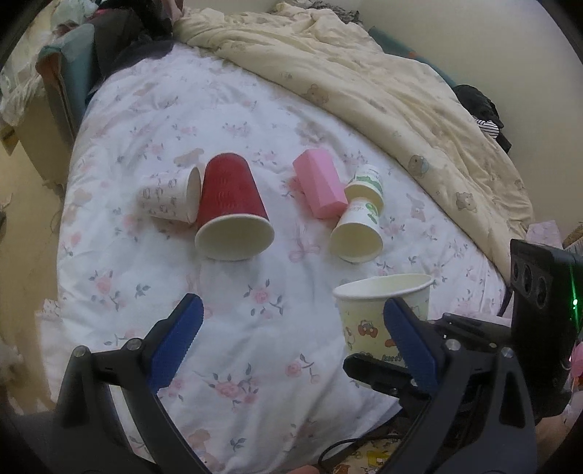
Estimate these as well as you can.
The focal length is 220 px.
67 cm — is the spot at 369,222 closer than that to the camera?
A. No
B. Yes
B
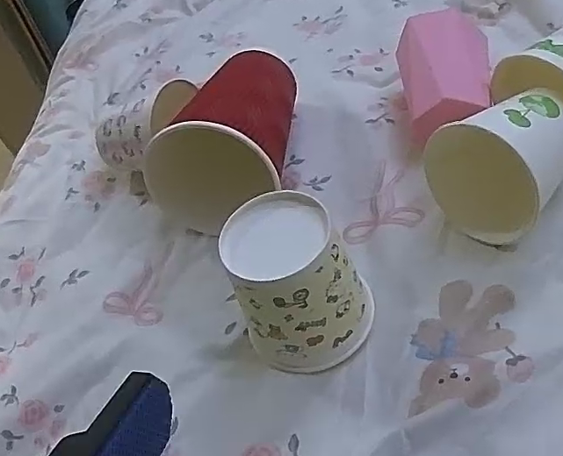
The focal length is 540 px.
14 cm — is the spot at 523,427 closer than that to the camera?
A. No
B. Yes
A
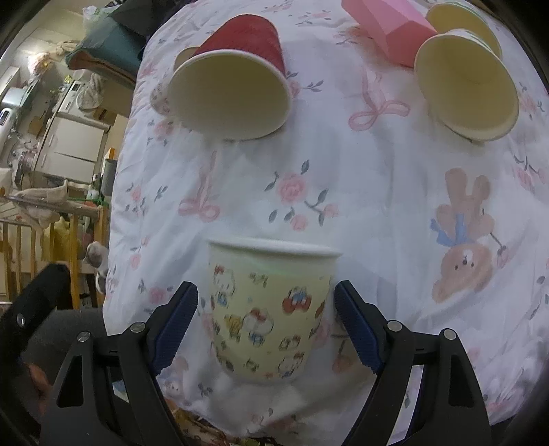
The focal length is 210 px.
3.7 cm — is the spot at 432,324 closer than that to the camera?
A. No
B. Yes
A
